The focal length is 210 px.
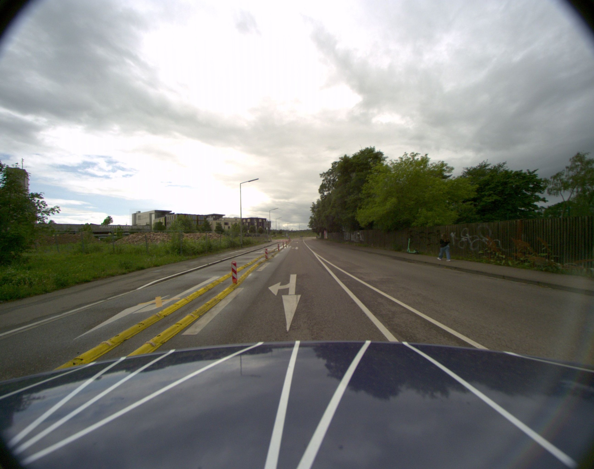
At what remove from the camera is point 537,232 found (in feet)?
27.8

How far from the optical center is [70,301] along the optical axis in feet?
18.6

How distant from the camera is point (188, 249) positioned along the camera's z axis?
15.3m

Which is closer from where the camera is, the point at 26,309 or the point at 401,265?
the point at 26,309

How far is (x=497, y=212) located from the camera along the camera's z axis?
46.7m

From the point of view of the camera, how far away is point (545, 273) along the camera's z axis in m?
7.92

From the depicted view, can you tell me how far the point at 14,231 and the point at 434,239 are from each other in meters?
23.1

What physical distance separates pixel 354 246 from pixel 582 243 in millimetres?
18788

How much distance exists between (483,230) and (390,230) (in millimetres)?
9043

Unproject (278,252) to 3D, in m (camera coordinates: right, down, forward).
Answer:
(-1.94, 1.54, 20.15)

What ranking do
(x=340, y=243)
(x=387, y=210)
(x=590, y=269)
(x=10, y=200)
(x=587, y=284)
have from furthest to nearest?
1. (x=340, y=243)
2. (x=387, y=210)
3. (x=10, y=200)
4. (x=590, y=269)
5. (x=587, y=284)

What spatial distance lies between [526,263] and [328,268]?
8.09 meters

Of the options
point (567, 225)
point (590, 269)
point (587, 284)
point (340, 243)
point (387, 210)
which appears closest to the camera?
point (587, 284)

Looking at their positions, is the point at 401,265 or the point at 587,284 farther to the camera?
the point at 401,265

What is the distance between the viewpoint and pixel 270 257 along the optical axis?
1568cm

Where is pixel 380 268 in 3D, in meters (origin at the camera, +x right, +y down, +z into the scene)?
(4.11, 1.60, 10.39)

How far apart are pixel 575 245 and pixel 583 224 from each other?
746 millimetres

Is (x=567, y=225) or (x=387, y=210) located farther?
(x=387, y=210)

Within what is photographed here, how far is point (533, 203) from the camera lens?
47.2 meters

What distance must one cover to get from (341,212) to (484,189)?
46.0 m

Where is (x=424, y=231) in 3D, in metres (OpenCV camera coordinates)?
(9.29, -0.37, 15.34)

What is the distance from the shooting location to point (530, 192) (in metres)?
49.8

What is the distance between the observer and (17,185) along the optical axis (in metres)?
10.2
